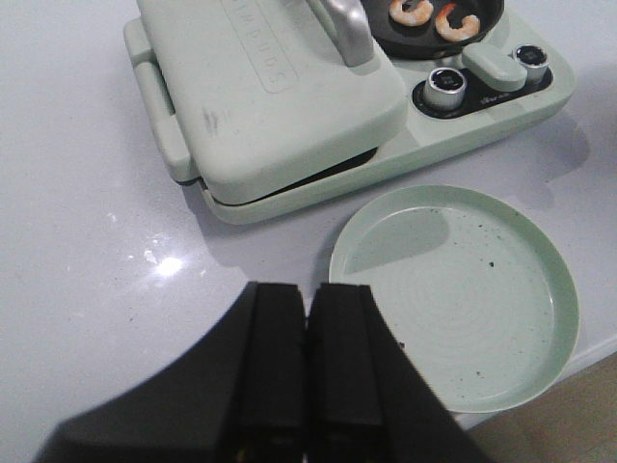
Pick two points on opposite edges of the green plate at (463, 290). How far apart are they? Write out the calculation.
True size ≈ 18.4 cm
Opposite edges: (380, 196), (553, 382)
Size in the image = sqrt((553 - 380)^2 + (382 - 196)^2) = 254 px
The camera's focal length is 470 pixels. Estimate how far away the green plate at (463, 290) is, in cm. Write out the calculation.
Distance from the camera = focal length * true size / size in the image = 470 * 18.4 / 254 = 34.0 cm
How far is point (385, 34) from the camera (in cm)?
47.1
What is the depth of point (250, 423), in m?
0.072
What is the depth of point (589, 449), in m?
1.045
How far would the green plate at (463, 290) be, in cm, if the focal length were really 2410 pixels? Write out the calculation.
Distance from the camera = focal length * true size / size in the image = 2410 * 18.4 / 254 = 174.6 cm
